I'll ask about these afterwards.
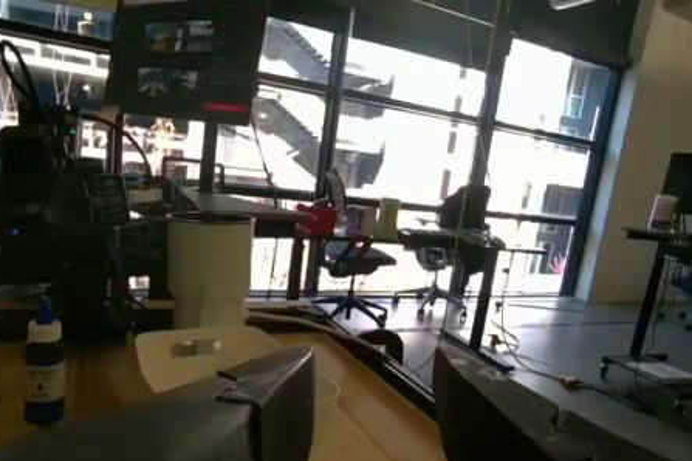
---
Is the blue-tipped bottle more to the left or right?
left
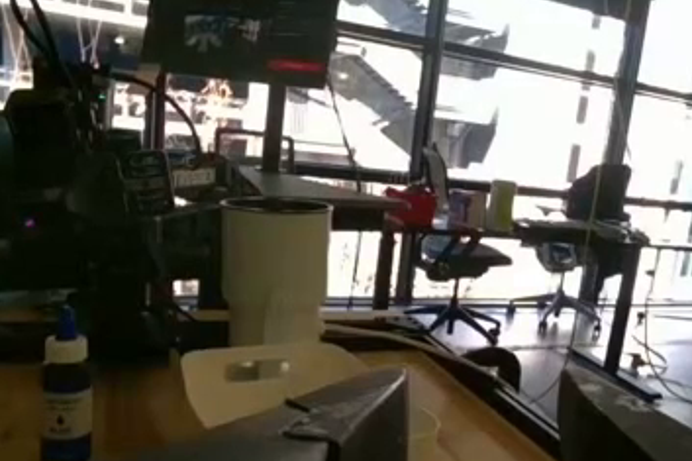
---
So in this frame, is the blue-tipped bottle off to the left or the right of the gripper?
left
